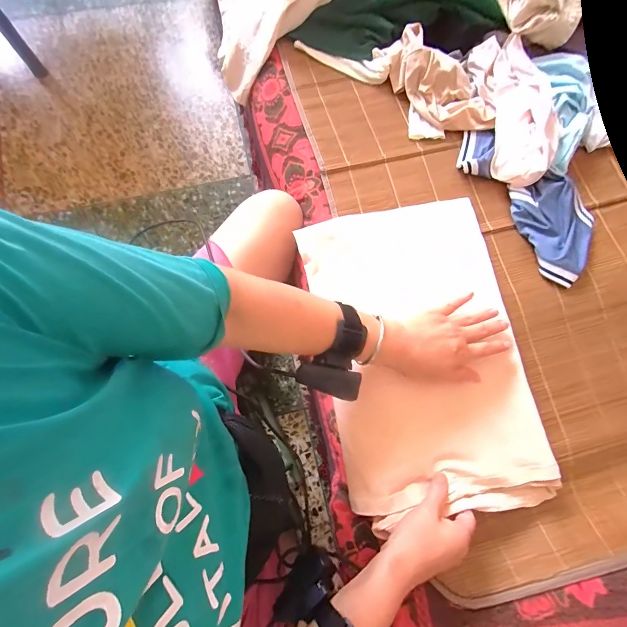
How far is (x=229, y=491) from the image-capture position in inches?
12.99

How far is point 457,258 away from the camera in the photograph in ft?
1.593

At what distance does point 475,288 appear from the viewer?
1.529 ft

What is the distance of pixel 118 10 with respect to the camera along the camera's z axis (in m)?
1.051

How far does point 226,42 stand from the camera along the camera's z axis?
0.606m

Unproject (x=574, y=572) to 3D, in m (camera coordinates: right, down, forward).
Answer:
(0.332, 0.328, 0.426)

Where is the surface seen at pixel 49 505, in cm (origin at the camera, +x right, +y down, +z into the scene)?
(-11.5, 8.4, 14.6)

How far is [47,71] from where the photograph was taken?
3.152 feet

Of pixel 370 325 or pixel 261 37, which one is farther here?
pixel 261 37

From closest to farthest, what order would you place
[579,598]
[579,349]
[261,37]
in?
[579,598] < [579,349] < [261,37]

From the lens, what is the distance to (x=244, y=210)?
531 mm

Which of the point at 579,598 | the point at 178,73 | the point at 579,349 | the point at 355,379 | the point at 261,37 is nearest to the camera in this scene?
the point at 355,379

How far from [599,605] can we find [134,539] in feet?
1.807

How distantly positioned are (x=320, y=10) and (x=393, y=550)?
782 millimetres

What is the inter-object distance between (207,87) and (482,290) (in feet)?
3.332

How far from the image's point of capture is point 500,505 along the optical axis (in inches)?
16.88

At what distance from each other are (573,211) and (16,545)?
0.676m

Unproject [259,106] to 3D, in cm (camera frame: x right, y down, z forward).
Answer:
(-9.4, -36.1, 58.6)

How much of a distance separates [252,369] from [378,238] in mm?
528

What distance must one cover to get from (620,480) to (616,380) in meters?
0.141

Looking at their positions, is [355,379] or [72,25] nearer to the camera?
[355,379]

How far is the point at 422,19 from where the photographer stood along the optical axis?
56.4 cm
